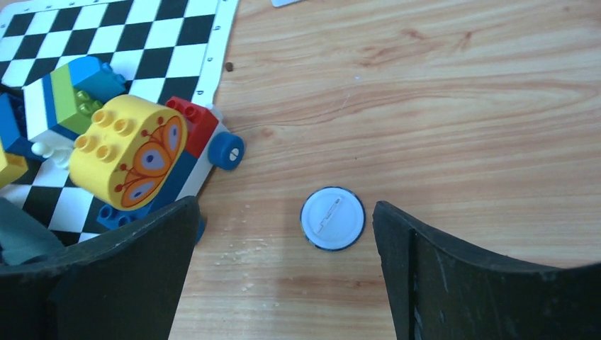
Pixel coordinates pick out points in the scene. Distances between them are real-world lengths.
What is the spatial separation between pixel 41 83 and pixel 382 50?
0.995ft

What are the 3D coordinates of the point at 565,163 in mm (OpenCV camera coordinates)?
(162, -3, 182)

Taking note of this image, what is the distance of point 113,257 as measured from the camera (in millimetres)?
82

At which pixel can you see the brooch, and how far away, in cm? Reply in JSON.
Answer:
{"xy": [332, 219], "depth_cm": 20.0}

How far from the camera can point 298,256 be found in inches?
7.83

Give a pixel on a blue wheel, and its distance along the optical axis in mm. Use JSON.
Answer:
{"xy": [227, 150], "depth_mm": 215}

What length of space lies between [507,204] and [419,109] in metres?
0.083

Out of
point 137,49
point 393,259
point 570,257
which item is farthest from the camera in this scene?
point 137,49

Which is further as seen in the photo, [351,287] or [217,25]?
[217,25]

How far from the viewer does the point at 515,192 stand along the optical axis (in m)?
0.183

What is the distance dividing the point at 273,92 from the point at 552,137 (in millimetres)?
196

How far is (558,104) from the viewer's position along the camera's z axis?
7.69 inches

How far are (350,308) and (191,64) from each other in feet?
0.804

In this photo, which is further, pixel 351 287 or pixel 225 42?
pixel 225 42

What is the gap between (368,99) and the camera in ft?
0.748

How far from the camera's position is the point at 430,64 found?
0.744 feet

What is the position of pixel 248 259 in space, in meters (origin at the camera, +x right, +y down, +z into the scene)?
(-0.033, 0.062, 0.206)

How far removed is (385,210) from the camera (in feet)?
0.417

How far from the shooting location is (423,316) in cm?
8.9
